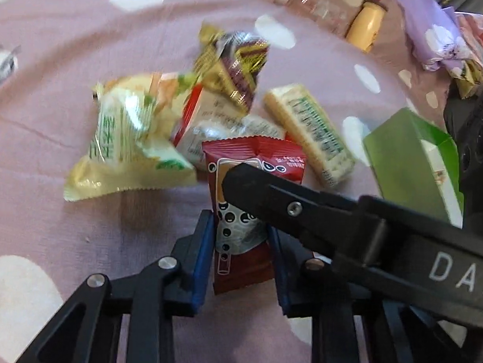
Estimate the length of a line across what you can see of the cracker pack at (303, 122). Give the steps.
Real span ≈ 9.9 cm
Opposite edges: (277, 87), (346, 178)
Span in the image = √((346 − 277)² + (178 − 87)²) = 114 px
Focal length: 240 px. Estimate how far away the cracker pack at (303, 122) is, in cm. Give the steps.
Depth = focal length × real span ÷ span in the image = 240 × 9.9 ÷ 114 = 20.8 cm
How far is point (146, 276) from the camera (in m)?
0.069
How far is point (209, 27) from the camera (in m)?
0.158
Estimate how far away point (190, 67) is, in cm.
19.8
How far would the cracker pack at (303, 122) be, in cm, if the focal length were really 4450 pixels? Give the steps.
Depth = focal length × real span ÷ span in the image = 4450 × 9.9 ÷ 114 = 386.4 cm
